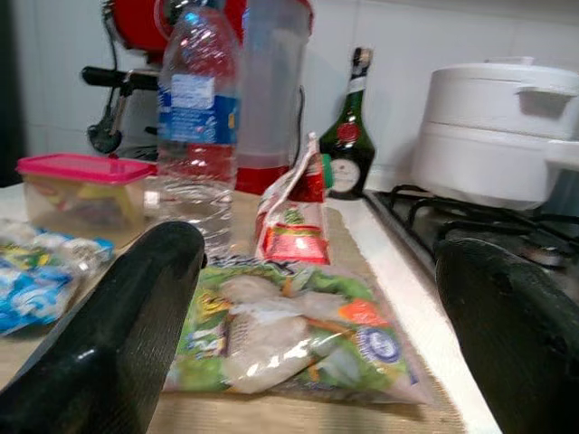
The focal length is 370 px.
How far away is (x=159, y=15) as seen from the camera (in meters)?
0.44

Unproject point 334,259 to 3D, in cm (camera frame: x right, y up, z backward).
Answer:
(4.1, -4.4, -33.2)

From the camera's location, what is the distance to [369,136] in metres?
0.60

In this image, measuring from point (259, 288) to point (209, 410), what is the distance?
0.07 meters

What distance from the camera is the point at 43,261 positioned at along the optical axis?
225 mm

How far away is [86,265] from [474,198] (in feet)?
1.43

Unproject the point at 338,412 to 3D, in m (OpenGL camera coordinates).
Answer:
(0.022, -0.088, -0.160)

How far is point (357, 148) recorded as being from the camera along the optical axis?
1.930 ft

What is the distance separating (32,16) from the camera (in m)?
0.64

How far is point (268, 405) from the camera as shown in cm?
15.9

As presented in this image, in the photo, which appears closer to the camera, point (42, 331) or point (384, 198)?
point (42, 331)

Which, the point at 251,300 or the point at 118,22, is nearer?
the point at 251,300

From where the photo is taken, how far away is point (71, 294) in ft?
0.69

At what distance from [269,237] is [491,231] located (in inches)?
9.68

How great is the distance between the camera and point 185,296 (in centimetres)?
8.7

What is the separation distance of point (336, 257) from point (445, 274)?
0.24 metres

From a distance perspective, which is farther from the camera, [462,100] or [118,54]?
[118,54]

